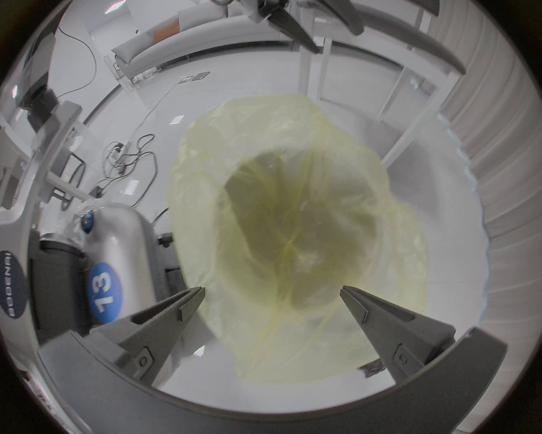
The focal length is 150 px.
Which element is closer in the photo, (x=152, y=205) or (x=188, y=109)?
(x=152, y=205)

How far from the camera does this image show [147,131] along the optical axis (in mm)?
636

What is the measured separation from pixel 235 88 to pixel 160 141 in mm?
528

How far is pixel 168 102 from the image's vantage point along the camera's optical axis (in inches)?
28.80

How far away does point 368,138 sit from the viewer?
1.681 ft

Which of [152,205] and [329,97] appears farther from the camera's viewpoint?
[329,97]

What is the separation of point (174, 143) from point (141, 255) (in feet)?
1.949

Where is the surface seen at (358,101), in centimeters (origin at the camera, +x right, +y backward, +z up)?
(49.6, -60.8, 65.0)

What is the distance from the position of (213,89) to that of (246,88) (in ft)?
0.795

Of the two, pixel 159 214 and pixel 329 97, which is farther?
pixel 329 97

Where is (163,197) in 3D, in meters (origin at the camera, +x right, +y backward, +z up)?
(-0.404, -0.475, 0.072)

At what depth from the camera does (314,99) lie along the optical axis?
0.619 meters

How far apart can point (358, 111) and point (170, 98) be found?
1.237 meters

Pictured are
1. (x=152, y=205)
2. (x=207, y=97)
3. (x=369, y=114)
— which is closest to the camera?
(x=152, y=205)

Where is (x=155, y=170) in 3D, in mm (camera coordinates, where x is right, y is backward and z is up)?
(-509, -524, 203)

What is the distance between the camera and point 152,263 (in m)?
0.227

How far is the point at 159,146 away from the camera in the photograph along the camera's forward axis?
57.5 cm

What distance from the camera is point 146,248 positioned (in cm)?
22.3

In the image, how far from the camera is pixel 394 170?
1.500ft

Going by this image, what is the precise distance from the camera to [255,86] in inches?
26.84

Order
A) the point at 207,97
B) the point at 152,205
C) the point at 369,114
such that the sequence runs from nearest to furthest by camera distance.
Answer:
the point at 152,205 < the point at 369,114 < the point at 207,97

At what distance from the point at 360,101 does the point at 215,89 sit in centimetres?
88.0

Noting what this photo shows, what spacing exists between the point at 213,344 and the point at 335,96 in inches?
46.66
